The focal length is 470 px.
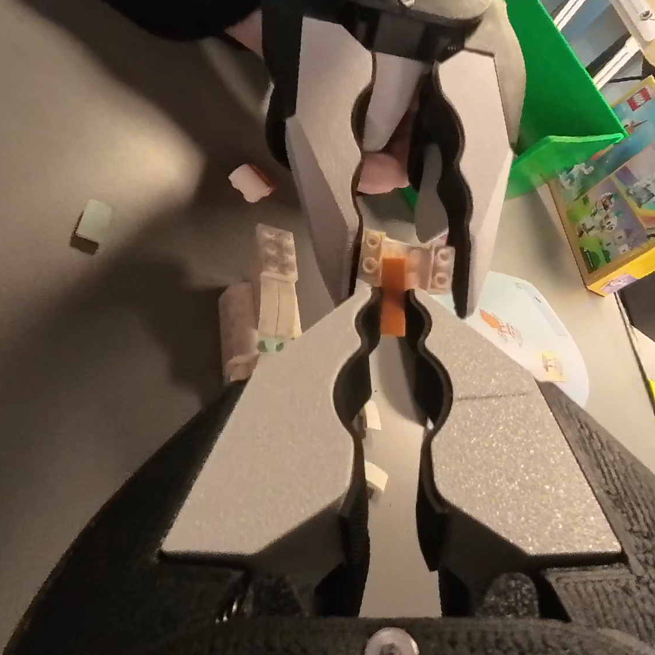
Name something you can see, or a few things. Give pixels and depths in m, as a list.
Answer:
- studded white assembly (435, 259): 0.151 m
- orange brick (393, 322): 0.148 m

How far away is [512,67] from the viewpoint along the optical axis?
6.76 inches

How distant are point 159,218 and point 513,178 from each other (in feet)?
0.773

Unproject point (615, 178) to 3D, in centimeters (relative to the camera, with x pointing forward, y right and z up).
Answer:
(46.1, 31.4, 16.0)

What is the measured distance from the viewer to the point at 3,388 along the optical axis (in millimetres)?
154

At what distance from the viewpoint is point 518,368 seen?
94 millimetres

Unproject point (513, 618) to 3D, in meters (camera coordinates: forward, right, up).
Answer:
(0.053, 0.023, -0.035)

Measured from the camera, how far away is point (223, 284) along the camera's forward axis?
212 mm

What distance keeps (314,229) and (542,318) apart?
0.261 meters

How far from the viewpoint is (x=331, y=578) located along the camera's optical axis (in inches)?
6.90

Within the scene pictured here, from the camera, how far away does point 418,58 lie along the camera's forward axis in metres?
0.186

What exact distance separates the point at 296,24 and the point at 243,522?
0.525 feet

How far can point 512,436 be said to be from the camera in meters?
0.078

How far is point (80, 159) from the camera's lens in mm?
203

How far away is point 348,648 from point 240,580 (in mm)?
19
